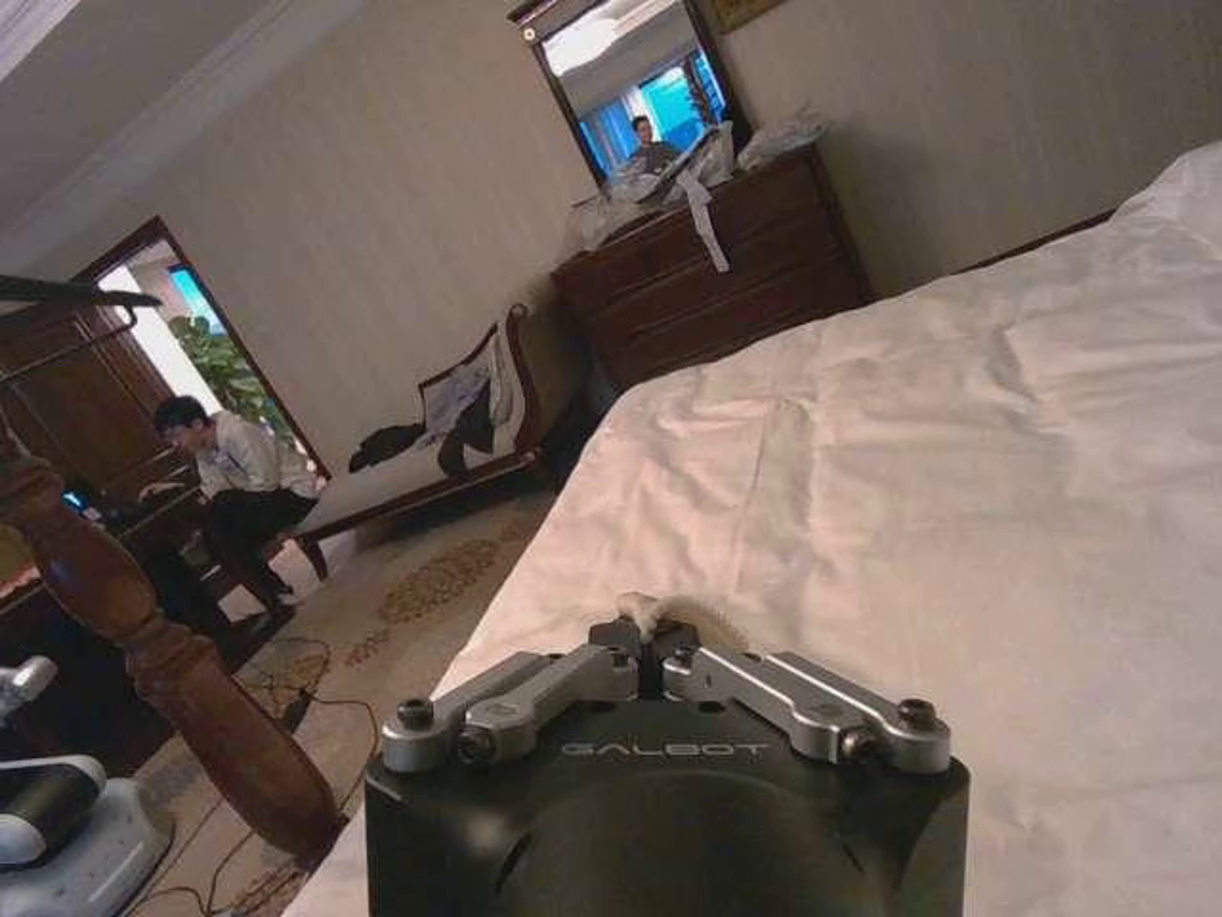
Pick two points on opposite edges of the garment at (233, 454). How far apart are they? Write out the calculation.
Real span ≈ 48.7 cm
Opposite edges: (197, 454), (300, 454)
Apparent span = 300 − 197 = 103 px
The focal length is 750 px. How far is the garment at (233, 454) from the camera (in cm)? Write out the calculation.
Distance from the camera = focal length × real span / apparent span = 750 × 48.7 / 103 = 354.6 cm
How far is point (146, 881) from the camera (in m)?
2.151
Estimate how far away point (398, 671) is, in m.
2.589
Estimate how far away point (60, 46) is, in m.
2.924
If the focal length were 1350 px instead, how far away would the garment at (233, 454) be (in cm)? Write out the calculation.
Distance from the camera = focal length × real span / apparent span = 1350 × 48.7 / 103 = 638.3 cm
